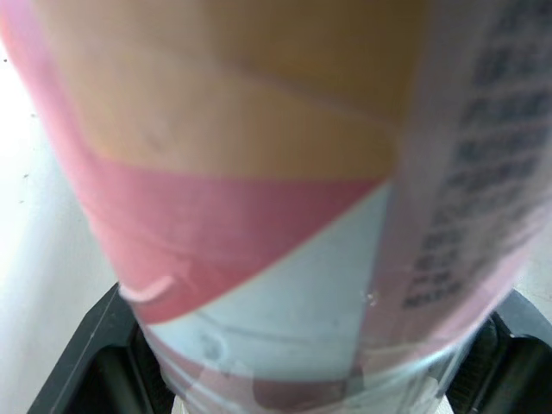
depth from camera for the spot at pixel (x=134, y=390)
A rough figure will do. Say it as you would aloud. sixty-five millimetres
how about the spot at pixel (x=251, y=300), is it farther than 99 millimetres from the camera nope
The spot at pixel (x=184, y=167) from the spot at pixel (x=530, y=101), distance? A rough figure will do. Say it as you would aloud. fifty-five millimetres
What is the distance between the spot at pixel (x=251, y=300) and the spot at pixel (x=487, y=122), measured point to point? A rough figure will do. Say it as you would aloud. fifty millimetres
